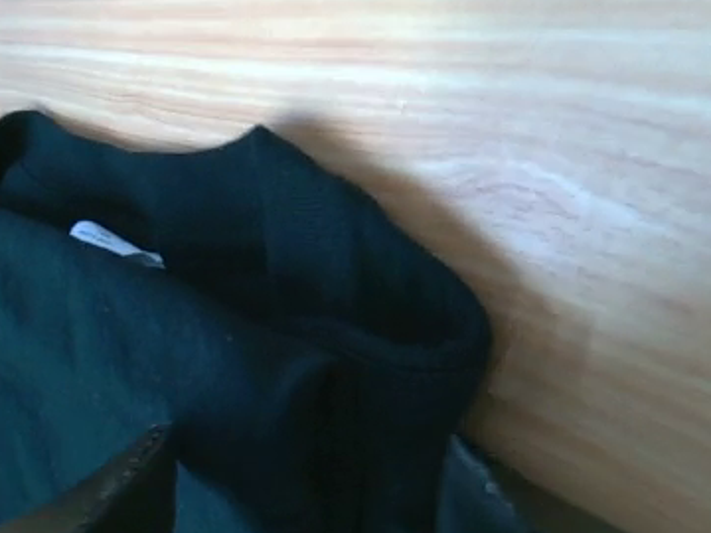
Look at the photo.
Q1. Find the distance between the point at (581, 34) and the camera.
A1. 12 centimeters

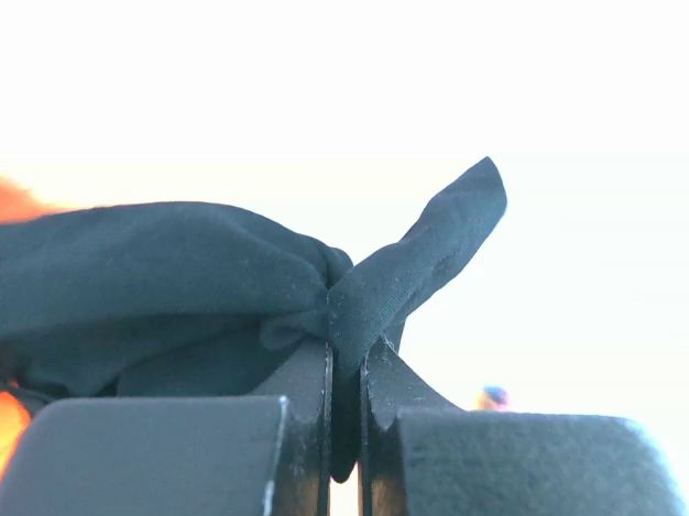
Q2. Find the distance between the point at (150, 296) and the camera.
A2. 13 centimeters

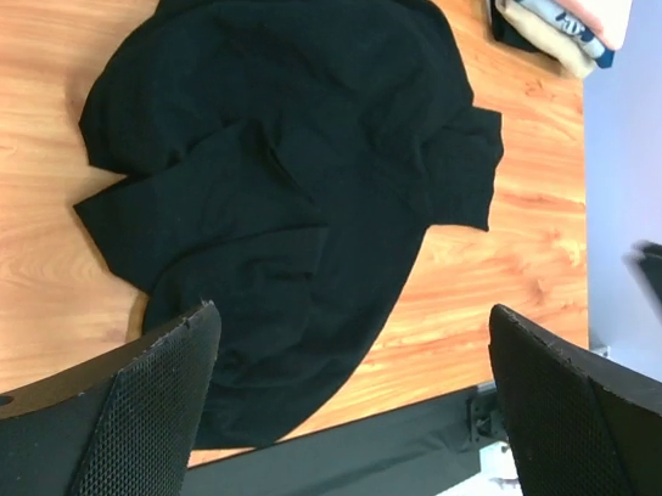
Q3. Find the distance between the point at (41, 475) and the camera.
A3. 7 centimeters

